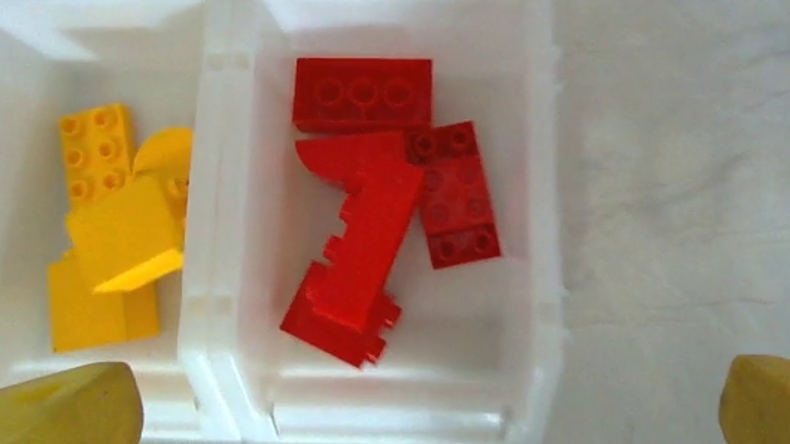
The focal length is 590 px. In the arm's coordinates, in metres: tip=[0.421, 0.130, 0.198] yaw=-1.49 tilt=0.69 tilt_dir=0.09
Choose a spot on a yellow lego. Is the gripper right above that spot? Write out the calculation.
Yellow lego: at (124, 236)
Spot straight below the gripper: (432, 336)
Gap right in the picture ≈ -0.115 m
Gap up in the picture ≈ 0.039 m
Picture right, in the arm's axes = (cos(yaw), sin(yaw)) = (cos(-1.49), sin(-1.49)) = (0.081, -0.997)
Picture up, in the arm's axes = (-sin(yaw), cos(yaw)) = (0.997, 0.081)
Move = gap right * picture right + gap up * picture up = -0.115 * (0.081, -0.997) + 0.039 * (0.997, 0.081) = (0.030, 0.118) m
Goal = tip + move = (0.421, 0.130) + (0.030, 0.118) = (0.451, 0.248) m
Length of the move = sqrt(0.030^2 + 0.118^2) = 0.122 m
Lined up (within 0.02 m)? 0.122 >= 0.02, so no
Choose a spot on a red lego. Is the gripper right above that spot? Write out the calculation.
Red lego: at (343, 94)
Spot straight below the gripper: (432, 336)
Gap right in the picture ≈ -0.040 m
Gap up in the picture ≈ 0.110 m
Picture right, in the arm's axes = (cos(yaw), sin(yaw)) = (cos(-1.49), sin(-1.49)) = (0.081, -0.997)
Picture up, in the arm's axes = (-sin(yaw), cos(yaw)) = (0.997, 0.081)
Move = gap right * picture right + gap up * picture up = -0.040 * (0.081, -0.997) + 0.110 * (0.997, 0.081) = (0.106, 0.049) m
Goal = tip + move = (0.421, 0.130) + (0.106, 0.049) = (0.527, 0.179) m
Length of the move = sqrt(0.106^2 + 0.049^2) = 0.117 m
Lined up (within 0.02 m)? 0.117 >= 0.02, so no
